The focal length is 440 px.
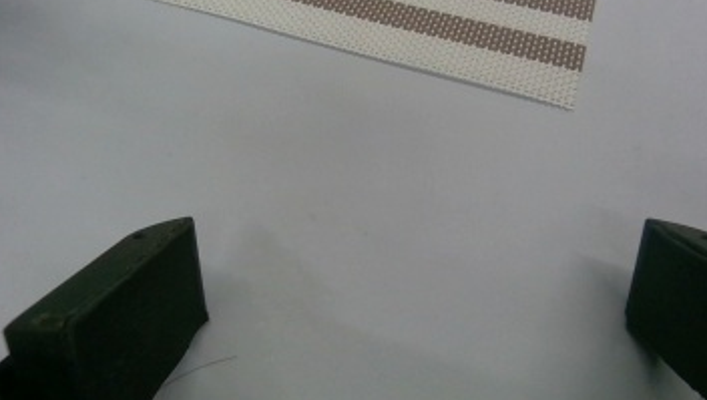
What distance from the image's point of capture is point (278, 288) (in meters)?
0.111

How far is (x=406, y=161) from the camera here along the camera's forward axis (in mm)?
125

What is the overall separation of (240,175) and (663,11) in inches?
5.68

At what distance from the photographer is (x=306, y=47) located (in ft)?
0.471

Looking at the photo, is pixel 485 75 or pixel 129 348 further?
pixel 485 75

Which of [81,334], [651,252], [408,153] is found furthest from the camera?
[408,153]

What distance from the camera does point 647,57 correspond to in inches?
5.21

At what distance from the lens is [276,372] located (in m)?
0.102

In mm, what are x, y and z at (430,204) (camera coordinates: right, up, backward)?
(21, -1, -119)

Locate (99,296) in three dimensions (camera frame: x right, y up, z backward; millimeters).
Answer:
(-35, -13, -62)

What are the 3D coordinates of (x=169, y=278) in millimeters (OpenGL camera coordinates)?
(-32, -14, -77)

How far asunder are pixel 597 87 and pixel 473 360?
0.296 feet

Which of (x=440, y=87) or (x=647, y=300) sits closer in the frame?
(x=647, y=300)

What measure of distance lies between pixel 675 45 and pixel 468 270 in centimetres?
10.2

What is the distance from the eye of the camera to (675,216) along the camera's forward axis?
100 mm

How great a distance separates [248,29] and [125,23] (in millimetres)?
44

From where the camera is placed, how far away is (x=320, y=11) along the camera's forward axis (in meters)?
0.147

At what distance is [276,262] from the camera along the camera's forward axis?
0.375 feet

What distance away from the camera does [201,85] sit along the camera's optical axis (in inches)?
5.55

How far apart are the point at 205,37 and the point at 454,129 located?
8.9 cm

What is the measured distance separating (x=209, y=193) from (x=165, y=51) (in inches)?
2.27

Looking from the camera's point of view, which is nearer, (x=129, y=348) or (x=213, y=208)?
(x=129, y=348)

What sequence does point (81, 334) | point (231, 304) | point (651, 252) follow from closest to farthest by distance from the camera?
1. point (81, 334)
2. point (651, 252)
3. point (231, 304)
